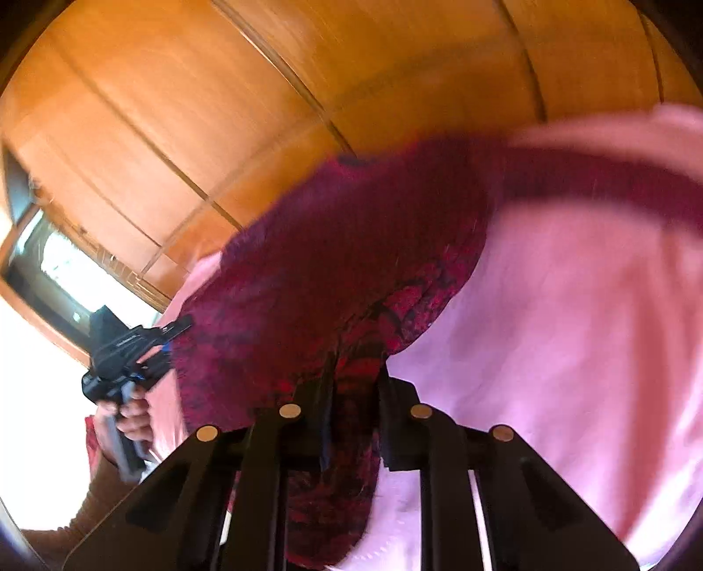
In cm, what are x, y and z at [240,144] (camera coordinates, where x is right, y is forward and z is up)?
(-23.1, 47.6, 31.2)

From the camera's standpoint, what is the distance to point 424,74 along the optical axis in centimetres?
32.7

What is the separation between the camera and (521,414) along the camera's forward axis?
0.150 metres

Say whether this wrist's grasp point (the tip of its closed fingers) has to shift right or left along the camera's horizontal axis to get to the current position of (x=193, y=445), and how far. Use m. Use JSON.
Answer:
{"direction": "left", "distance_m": 0.047}

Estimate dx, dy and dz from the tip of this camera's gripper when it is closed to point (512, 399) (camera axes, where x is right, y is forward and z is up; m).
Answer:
(0.117, 0.030, -0.041)

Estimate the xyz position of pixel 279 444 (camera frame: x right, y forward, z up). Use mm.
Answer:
(-19, 65, -42)

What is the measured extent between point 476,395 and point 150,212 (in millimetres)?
910

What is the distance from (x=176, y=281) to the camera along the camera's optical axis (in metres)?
0.954

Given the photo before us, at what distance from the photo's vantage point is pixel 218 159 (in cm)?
50.4

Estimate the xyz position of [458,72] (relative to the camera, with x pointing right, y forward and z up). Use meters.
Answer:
(0.180, 0.308, 0.364)

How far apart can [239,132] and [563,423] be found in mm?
648

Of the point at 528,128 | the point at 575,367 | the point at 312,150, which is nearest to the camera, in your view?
the point at 575,367

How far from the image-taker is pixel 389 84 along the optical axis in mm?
354

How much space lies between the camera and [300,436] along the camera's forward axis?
7.1 cm

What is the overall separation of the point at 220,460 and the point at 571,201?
345 mm

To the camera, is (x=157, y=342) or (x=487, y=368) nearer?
(x=487, y=368)

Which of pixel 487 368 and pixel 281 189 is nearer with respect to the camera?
pixel 487 368

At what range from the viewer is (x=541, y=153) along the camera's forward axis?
269 millimetres

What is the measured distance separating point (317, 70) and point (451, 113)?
247mm

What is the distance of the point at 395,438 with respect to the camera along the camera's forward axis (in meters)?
0.069

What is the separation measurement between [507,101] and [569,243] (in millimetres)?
329

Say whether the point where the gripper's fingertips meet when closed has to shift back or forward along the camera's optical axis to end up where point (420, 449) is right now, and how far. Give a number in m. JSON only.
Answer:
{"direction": "back", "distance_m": 0.064}

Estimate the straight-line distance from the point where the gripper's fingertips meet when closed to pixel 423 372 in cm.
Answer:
9.2

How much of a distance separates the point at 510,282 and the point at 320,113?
0.428m

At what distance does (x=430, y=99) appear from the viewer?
1.192ft

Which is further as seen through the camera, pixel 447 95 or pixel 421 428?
pixel 447 95

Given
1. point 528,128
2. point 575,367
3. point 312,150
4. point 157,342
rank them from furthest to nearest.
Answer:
point 312,150 > point 528,128 > point 157,342 > point 575,367
